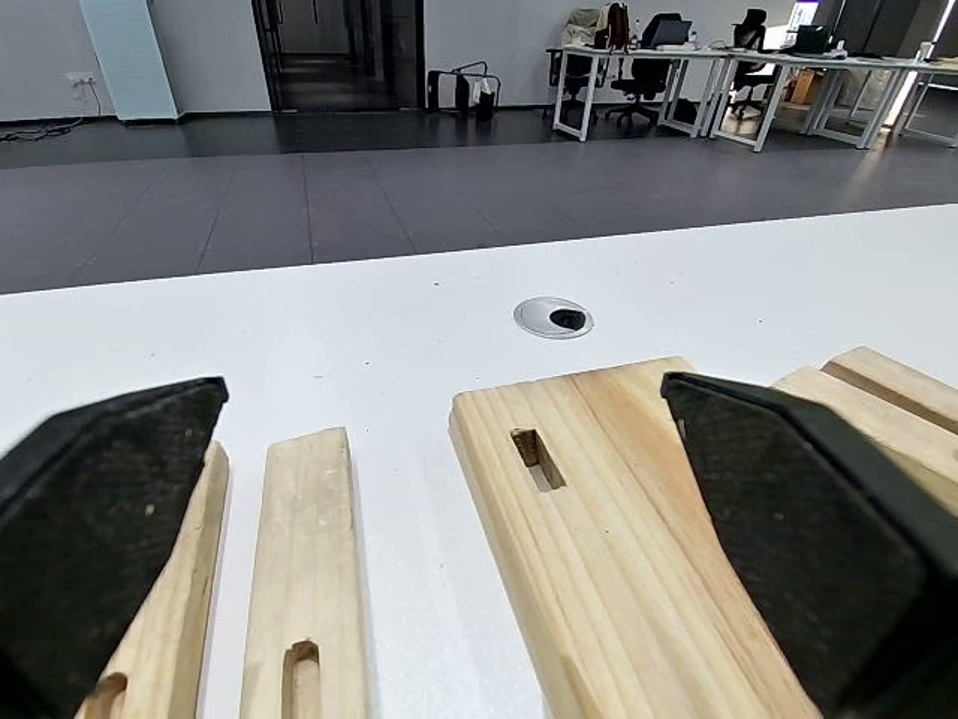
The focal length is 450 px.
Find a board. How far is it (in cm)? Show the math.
Position in the image: (304, 667)
Opposite edges: (255, 573), (359, 573)
Size in the image = 359 − 255 = 104 px
Physical size ≈ 3.8 cm
Depth = focal length × physical size ÷ size in the image = 450 × 3.8 ÷ 104 = 16.4 cm
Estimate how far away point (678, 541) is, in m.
0.181
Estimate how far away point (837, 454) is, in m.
0.057
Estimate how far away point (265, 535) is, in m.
0.183
